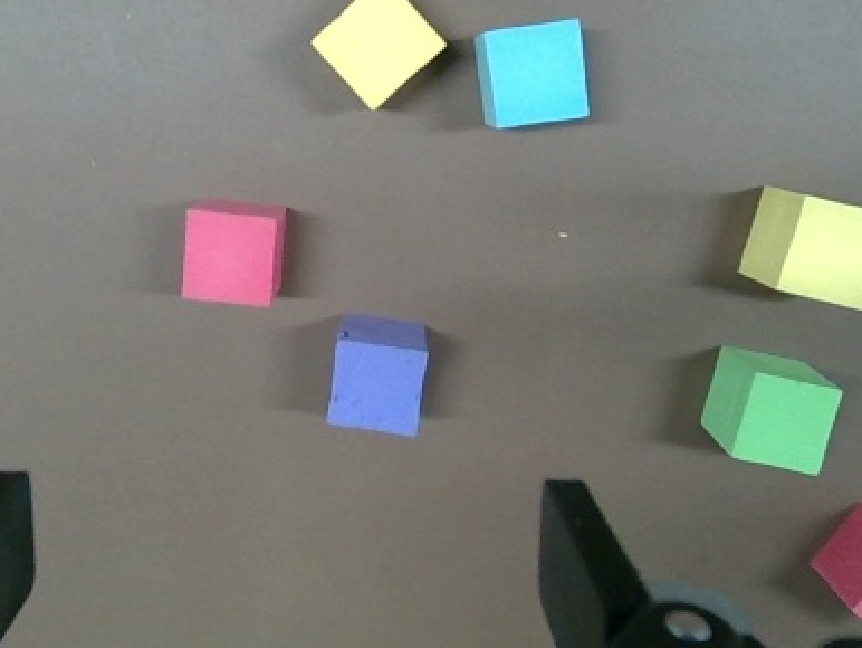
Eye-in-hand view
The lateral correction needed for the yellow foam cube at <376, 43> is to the right.
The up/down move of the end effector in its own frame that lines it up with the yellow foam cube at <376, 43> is 125 millimeters up.
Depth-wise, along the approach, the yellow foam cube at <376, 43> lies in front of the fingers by 391 millimeters.
